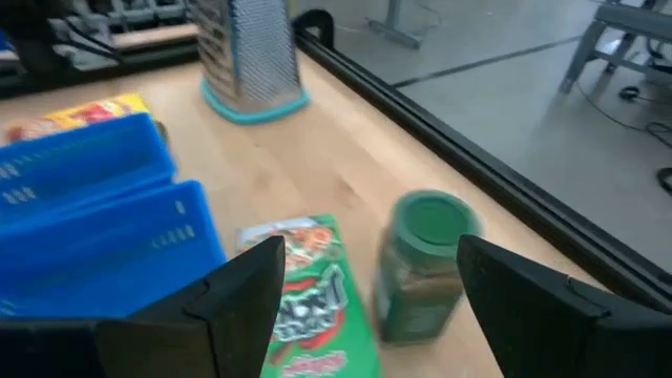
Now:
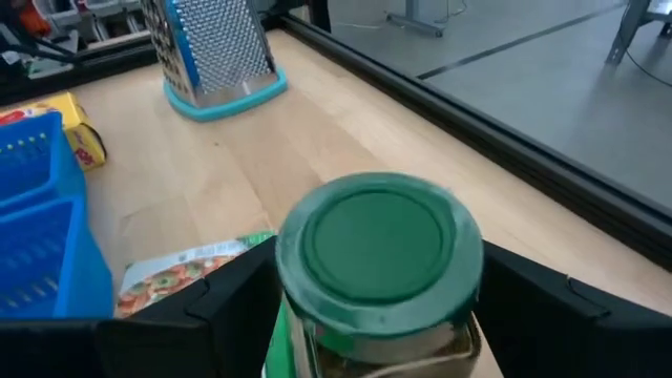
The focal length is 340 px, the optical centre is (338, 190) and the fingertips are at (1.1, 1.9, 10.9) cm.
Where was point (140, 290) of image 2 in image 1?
[251, 244]
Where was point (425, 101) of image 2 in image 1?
[419, 128]
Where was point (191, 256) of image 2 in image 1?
[280, 226]
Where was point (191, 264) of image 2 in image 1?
[282, 231]
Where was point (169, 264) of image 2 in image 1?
[265, 230]
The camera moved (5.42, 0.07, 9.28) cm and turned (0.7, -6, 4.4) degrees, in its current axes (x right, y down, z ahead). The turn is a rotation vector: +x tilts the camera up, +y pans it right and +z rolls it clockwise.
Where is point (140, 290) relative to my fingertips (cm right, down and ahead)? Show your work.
Match in image 1: (251, 244)
Lens distortion: small
Without the rotation = (251, 244) rotated by (-0.7, 6, -4.4) degrees = (292, 252)
Parallax in x = 292 - 140 = 152 px
Pixels from centre = 292 - 338 = -46 px
Depth = (focal length × move right - pixels from centre × move ahead) / parallax = (340 × 5.42 - (-46) × 9.28) / 152 = (1842.8 - (-426.88)) / 152 = 2269.68 / 152 = 14.9 cm
Right of the camera = (x - centre x) × depth / focal length = (140 - 338) × 14.9 / 340 = -8.7 cm
Down from the camera = (y - centre y) × depth / focal length = (290 - 190) × 14.9 / 340 = 4.4 cm
From the fingertips = (right, down, depth) - fingertips = (-8.7, 4.4, 14.9) - (1.1, 1.9, 10.9) = (-9.8, 2.5, 4.0) cm
Between the fingers? no
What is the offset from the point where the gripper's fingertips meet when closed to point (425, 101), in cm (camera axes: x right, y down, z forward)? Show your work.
Match in image 1: (419, 128)
Lens distortion: small
Without the rotation = (419, 128) rotated by (-0.7, 6, -4.4) degrees = (452, 123)
Parallax in x = 452 - 425 = 27 px
Pixels from centre = 452 - 338 = 114 px
Depth = (focal length × move right - pixels from centre × move ahead) / parallax = (340 × 5.42 - 114 × 9.28) / 27 = (1842.8 - 1057.92) / 27 = 784.88 / 27 = 29.1 cm
Right of the camera = (x - centre x) × depth / focal length = (425 - 338) × 29.1 / 340 = 7.4 cm
Down from the camera = (y - centre y) × depth / focal length = (101 - 190) × 29.1 / 340 = -7.6 cm
From the fingertips = (right, down, depth) - fingertips = (7.4, -7.6, 29.1) - (1.1, 1.9, 10.9) = (6.3, -9.5, 18.2) cm
Between the fingers? no
